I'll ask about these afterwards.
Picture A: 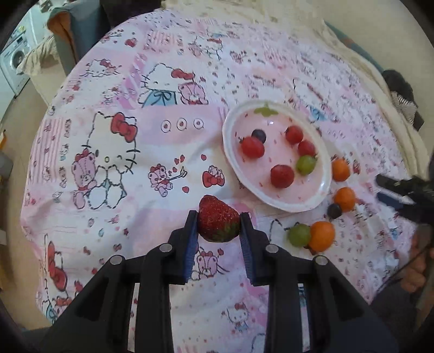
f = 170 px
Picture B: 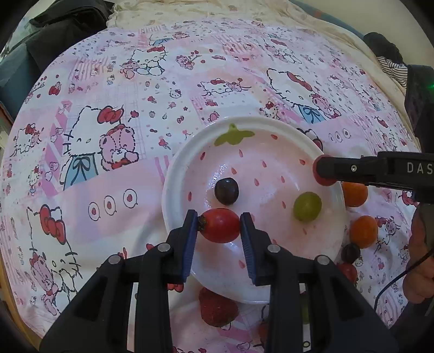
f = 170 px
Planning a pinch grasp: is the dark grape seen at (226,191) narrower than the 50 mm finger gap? Yes.
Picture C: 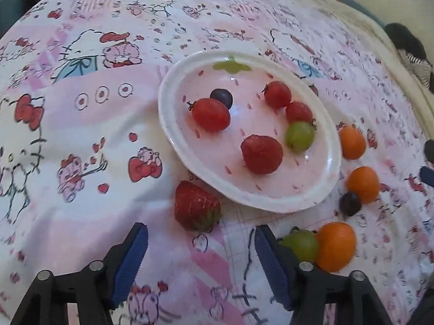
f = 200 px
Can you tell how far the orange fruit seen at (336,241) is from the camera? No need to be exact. About 120 mm.
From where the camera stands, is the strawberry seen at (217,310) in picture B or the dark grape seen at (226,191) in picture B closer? The strawberry.
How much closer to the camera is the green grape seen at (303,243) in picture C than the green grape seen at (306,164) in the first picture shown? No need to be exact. 108 mm.
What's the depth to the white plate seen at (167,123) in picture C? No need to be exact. About 146 mm.
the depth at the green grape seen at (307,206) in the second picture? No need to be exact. About 153 mm.
